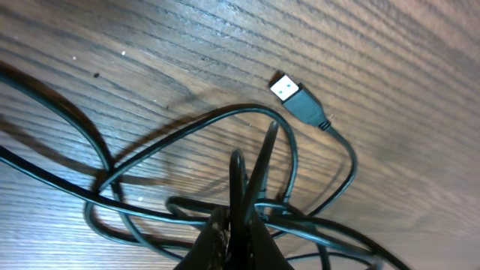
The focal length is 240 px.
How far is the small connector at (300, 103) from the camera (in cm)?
14.2
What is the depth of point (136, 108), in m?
0.12
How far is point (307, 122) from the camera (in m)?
0.16
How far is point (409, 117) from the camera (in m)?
0.21
